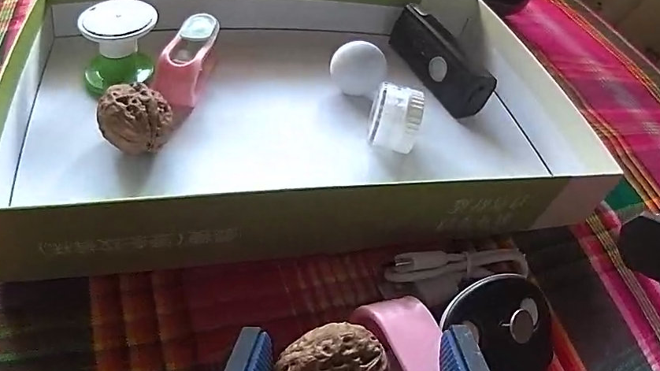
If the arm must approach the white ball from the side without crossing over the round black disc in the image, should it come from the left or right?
left
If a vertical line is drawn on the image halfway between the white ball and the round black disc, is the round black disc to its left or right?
right
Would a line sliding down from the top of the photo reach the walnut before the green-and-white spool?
no
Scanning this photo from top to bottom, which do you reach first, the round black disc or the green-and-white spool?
the green-and-white spool
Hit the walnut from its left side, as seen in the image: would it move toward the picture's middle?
yes
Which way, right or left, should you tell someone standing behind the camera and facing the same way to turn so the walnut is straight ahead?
left
